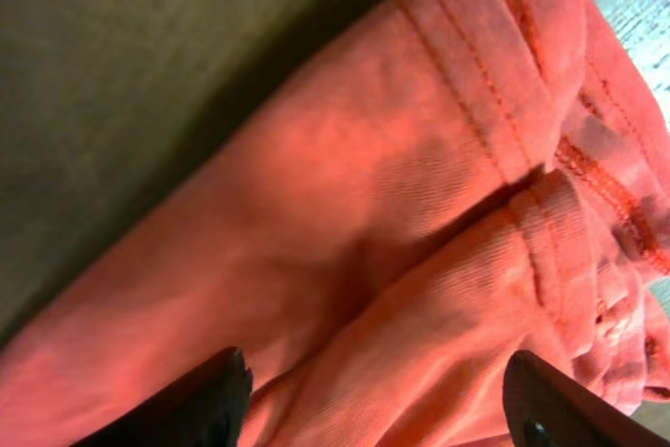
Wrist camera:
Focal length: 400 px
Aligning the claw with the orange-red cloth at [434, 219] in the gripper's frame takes 0.014 meters right and 0.033 meters up.
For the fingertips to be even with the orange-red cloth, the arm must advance 0.014 meters.
